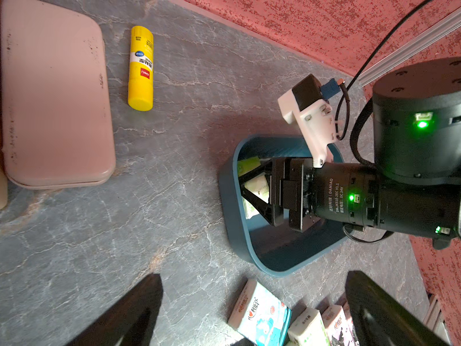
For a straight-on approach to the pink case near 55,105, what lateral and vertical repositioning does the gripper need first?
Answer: The move is 6.8 inches to the left and 2.4 inches up.
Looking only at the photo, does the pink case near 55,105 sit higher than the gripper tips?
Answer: Yes.
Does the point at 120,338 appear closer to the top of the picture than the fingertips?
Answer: No.
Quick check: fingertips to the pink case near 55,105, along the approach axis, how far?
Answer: Around 4.4 inches forward.
